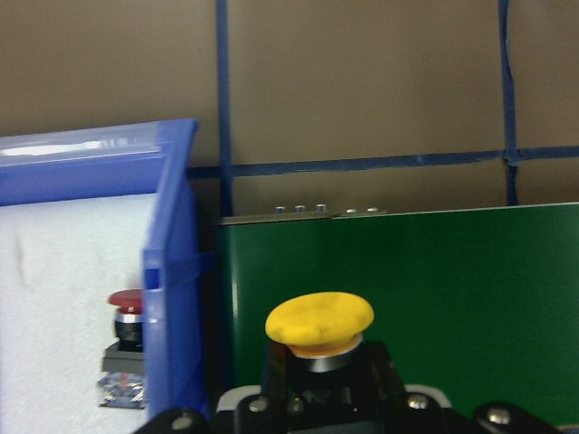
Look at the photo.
How far from the camera would you say point column 393, row 334 is (metres)? Return JSON.
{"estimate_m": 0.284}
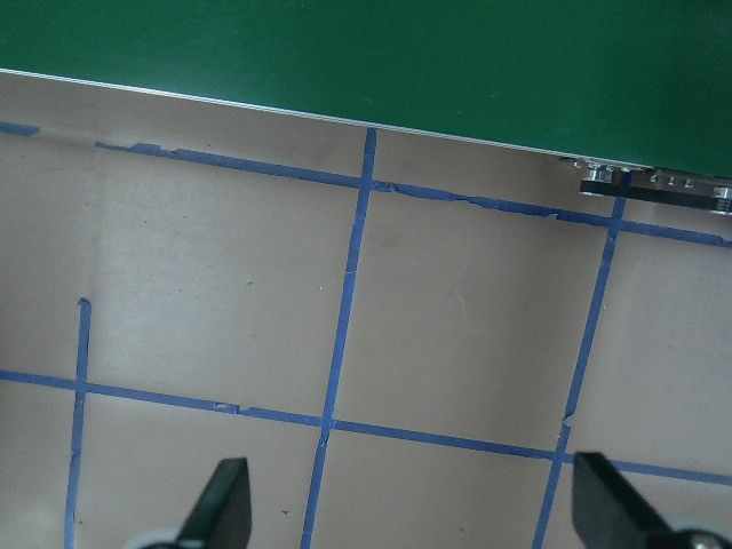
How far from the camera would you say point column 267, row 100 is (metres)? Return JSON.
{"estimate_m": 0.409}
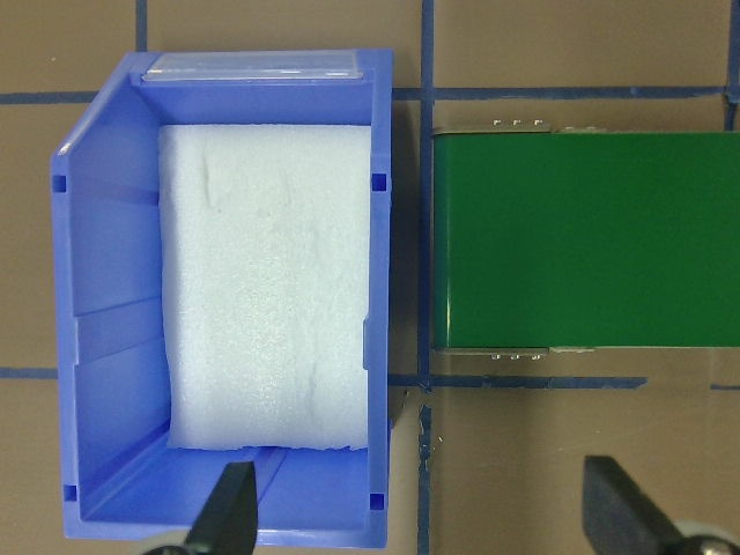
How far from the camera would you say point column 148, row 481 is (metres)? Return JSON.
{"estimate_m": 0.384}
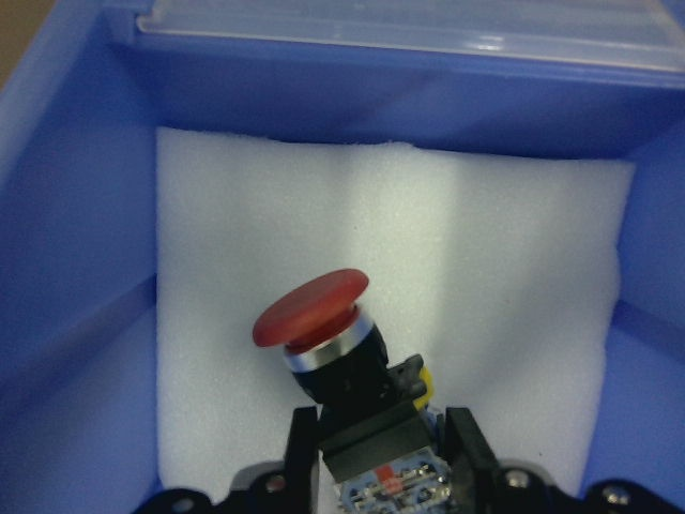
How far from the camera would you say point column 546, row 273 is (metres)? Return JSON.
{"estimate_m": 0.188}
